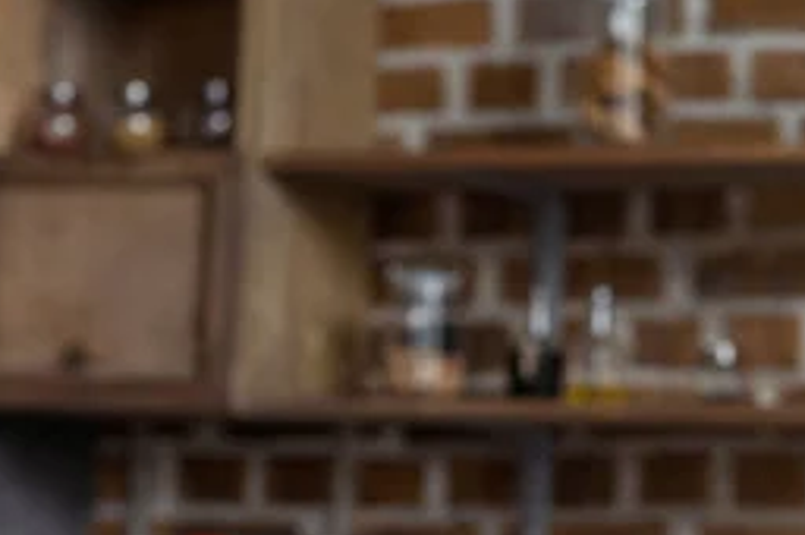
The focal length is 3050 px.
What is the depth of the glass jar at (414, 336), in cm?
372.1
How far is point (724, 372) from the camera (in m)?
3.627
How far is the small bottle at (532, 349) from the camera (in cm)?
366.2
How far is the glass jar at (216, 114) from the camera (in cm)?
382.6
